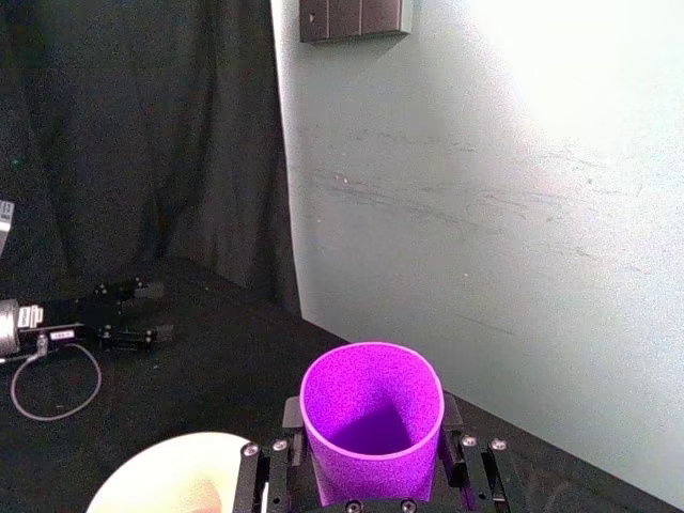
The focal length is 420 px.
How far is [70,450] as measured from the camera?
44.4 cm

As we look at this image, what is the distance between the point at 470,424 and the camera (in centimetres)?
48.3

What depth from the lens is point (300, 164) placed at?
1042 millimetres

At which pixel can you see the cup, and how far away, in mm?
(373, 410), 170 mm

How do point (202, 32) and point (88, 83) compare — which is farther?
point (202, 32)

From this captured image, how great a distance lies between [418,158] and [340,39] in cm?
29.2

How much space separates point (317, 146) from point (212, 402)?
2.135 feet

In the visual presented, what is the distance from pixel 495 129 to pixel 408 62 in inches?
8.45

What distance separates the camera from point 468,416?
1.629 feet

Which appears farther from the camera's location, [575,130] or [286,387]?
[575,130]

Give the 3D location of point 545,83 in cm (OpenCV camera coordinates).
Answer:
(31.0, -26.3, 63.3)

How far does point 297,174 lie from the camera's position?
1.061 m

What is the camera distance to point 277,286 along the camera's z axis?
3.411 feet

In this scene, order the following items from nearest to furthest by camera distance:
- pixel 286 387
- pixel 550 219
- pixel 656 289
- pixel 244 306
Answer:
pixel 286 387
pixel 656 289
pixel 550 219
pixel 244 306

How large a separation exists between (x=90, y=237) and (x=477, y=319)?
806 millimetres

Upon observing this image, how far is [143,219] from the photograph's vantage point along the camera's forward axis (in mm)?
933

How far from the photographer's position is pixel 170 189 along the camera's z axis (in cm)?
95.0

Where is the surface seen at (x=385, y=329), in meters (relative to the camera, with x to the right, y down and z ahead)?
(0.103, 0.170, 0.988)
